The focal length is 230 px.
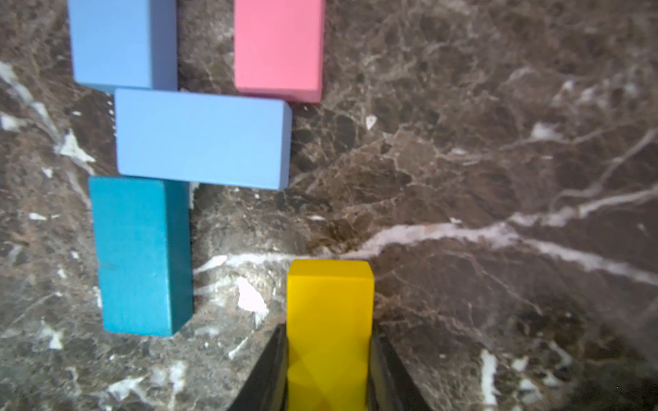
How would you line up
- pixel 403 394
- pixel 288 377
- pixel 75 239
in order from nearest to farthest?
pixel 403 394 < pixel 288 377 < pixel 75 239

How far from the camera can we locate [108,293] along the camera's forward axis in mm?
93

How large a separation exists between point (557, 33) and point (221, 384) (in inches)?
7.81

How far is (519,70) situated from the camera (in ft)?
0.286

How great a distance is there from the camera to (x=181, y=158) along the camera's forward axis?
0.272ft

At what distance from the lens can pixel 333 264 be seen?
0.088 m

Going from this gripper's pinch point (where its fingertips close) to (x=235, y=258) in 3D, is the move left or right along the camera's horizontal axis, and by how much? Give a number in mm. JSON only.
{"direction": "left", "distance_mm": 41}

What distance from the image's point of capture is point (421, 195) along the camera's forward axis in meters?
0.096

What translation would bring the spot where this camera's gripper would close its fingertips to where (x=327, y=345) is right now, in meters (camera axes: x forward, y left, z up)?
(-0.013, 0.000, 0.004)

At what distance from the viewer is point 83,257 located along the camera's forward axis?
107 millimetres

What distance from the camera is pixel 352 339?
0.269 feet

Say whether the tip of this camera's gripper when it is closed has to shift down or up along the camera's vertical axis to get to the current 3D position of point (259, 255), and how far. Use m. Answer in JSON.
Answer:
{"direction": "up", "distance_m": 0.030}

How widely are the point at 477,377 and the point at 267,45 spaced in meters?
0.155

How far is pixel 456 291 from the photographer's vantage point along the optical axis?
0.101m

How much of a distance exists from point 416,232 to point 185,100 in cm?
9.9

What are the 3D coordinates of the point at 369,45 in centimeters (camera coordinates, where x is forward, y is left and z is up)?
(8.8, -1.7, 5.8)

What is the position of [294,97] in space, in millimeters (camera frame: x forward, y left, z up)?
(85, 12, 38)

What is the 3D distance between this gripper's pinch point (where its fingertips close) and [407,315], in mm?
37

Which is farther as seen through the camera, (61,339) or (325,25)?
(61,339)

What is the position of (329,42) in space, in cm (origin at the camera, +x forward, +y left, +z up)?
(8.9, -0.1, 5.9)

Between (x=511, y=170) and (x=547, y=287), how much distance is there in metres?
0.050

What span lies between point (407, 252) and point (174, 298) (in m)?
0.098

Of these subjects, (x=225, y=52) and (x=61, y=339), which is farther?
(x=61, y=339)

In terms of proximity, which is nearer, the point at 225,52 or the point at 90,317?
the point at 225,52

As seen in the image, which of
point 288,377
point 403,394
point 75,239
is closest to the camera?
point 403,394

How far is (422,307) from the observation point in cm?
10.2

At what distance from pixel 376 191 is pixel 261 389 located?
0.073 m
